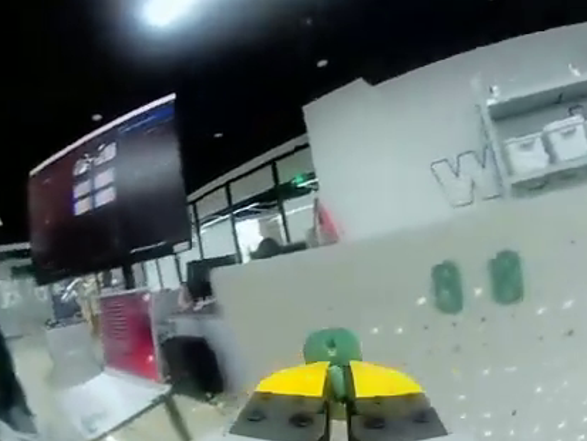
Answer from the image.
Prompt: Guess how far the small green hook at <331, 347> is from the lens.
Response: 0.4 feet

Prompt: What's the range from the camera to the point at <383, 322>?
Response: 0.8 feet

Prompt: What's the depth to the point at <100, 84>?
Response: 6.7 feet

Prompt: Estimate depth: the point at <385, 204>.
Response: 8.9 feet

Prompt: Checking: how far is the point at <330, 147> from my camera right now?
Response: 9.9 feet

